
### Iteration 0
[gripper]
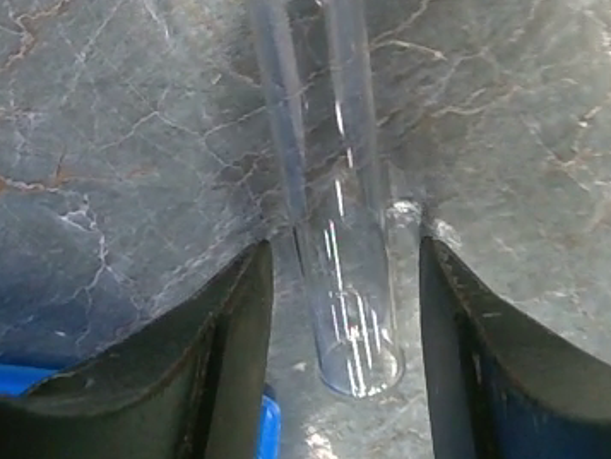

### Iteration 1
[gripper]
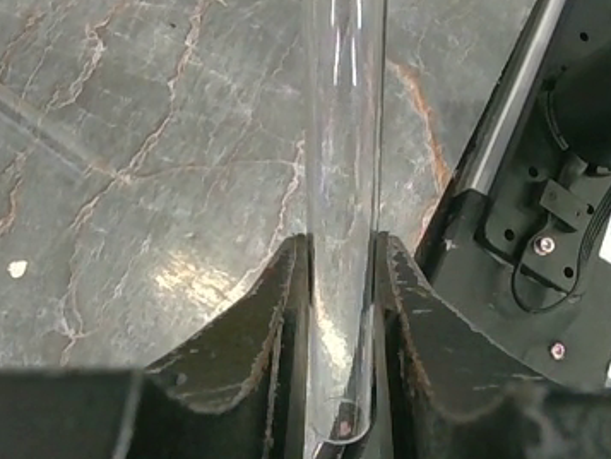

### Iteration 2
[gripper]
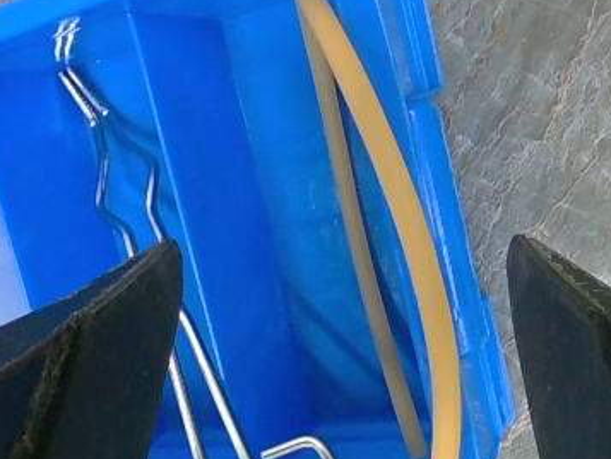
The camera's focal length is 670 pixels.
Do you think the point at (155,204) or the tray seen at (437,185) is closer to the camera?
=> Of the tray seen at (437,185) and the point at (155,204), the one nearer the lens is the tray seen at (437,185).
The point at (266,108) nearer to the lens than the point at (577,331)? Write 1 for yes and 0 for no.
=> 0
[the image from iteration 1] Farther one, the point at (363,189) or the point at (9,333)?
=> When the point at (363,189) and the point at (9,333) are compared by camera distance, the farther is the point at (9,333).
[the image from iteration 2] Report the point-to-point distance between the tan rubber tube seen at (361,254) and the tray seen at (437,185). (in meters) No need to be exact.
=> distance from the tan rubber tube seen at (361,254) to the tray seen at (437,185) is roughly 0.08 metres
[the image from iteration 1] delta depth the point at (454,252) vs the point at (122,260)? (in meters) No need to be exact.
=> The depth gap between the point at (122,260) and the farther point at (454,252) is 0.05 metres.
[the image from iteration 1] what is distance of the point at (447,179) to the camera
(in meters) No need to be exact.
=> The point at (447,179) lies at roughly 0.35 metres from the camera.
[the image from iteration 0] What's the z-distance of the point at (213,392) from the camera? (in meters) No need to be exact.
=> The point at (213,392) lies at roughly 0.09 metres from the camera.
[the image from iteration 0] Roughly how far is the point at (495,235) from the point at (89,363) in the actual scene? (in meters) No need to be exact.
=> The direct distance between the point at (495,235) and the point at (89,363) works out to 0.10 metres.
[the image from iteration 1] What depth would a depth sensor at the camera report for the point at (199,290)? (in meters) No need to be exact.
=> Measured from the camera, the point at (199,290) is 0.30 metres away.
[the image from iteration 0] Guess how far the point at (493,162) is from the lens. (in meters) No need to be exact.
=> Seen from the camera, the point at (493,162) lies at a depth of 0.14 metres.
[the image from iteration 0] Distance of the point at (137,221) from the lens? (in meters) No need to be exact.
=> The z-distance from the camera to the point at (137,221) is 0.16 metres.
